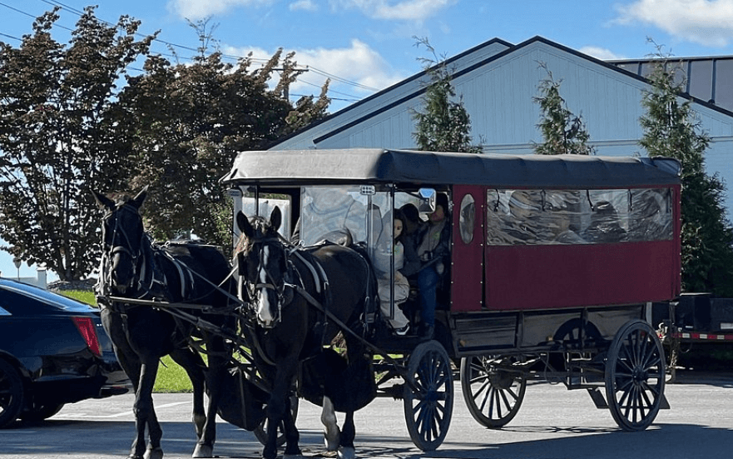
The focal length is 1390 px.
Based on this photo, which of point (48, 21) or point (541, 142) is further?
point (48, 21)

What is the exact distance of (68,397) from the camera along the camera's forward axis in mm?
14597

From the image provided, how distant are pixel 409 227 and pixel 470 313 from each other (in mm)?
1066

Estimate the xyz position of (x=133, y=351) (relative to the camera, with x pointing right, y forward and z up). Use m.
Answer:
(-1.94, 11.69, -1.01)

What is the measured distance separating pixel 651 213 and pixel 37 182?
32208 millimetres

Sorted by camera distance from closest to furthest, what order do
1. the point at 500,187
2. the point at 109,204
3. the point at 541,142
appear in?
the point at 109,204, the point at 500,187, the point at 541,142

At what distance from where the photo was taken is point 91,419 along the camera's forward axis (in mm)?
16298

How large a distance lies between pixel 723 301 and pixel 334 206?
10.7 meters

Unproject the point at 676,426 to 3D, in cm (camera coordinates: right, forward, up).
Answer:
(334, 1490, -213)

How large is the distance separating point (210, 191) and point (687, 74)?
16023 mm

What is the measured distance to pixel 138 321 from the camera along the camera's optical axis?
11.6 m

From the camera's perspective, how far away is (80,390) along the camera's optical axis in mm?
14554

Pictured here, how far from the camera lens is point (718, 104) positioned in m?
35.3

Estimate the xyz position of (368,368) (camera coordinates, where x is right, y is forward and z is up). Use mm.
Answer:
(15, 12506, -1247)

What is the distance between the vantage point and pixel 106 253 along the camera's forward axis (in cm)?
1137

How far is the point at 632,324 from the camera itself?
576 inches

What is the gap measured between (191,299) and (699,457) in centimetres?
465

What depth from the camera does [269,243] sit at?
1117 centimetres

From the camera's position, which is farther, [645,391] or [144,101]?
[144,101]

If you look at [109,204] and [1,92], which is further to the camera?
[1,92]

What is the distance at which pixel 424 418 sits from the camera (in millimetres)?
12497

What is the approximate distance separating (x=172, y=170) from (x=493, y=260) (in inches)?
1289

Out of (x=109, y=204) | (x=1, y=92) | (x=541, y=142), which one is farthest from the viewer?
(x=1, y=92)
